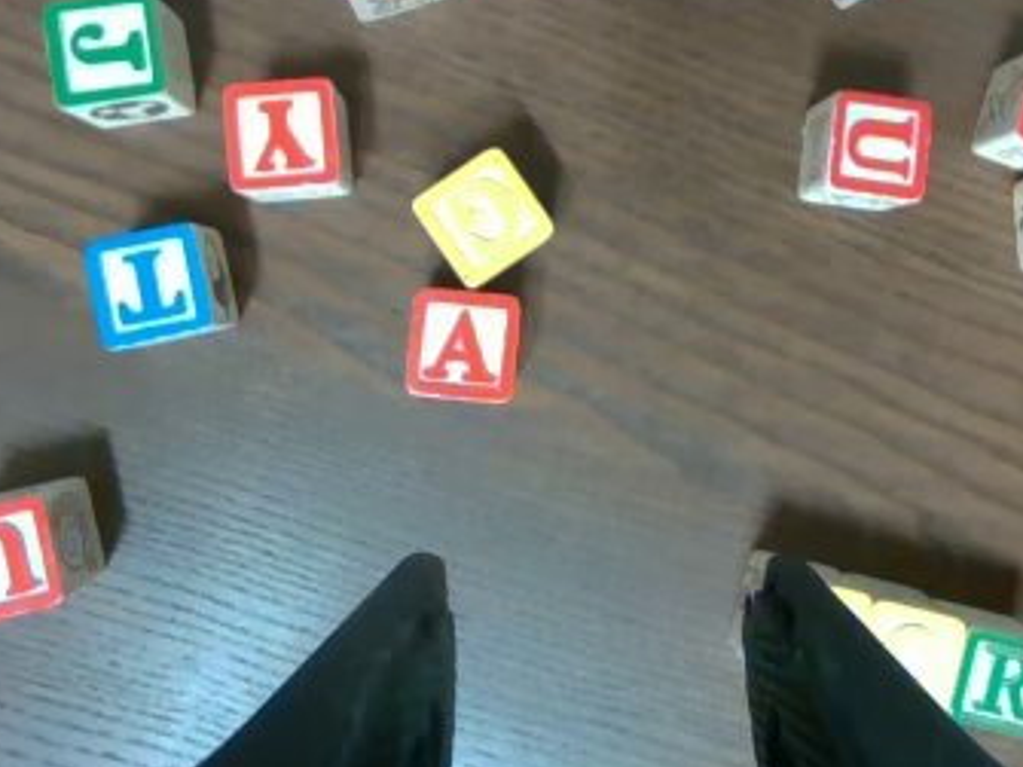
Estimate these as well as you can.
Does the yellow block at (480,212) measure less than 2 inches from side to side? Yep.
